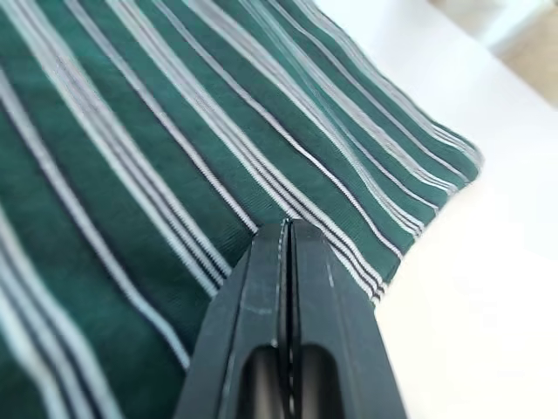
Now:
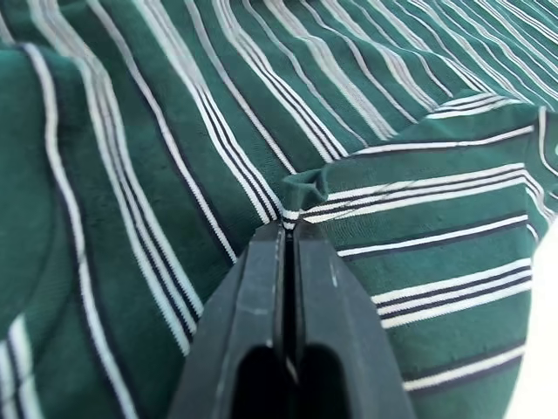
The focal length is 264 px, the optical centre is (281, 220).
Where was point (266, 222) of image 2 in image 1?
moved
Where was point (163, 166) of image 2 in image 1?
moved
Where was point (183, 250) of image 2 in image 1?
moved
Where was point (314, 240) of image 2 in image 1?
on the gripper
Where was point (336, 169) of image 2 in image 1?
moved
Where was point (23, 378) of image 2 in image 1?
out of view
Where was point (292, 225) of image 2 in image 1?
moved
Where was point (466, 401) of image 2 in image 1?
out of view
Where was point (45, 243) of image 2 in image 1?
out of view
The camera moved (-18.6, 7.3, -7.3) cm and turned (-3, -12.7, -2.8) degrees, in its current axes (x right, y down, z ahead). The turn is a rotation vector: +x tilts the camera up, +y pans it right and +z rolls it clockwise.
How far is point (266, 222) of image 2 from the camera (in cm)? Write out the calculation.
In image 1: it moved, so can't triangulate
Depth ≈ 10.6 cm
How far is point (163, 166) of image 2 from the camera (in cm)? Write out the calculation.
In image 1: it moved, so can't triangulate
Depth ≈ 10.8 cm
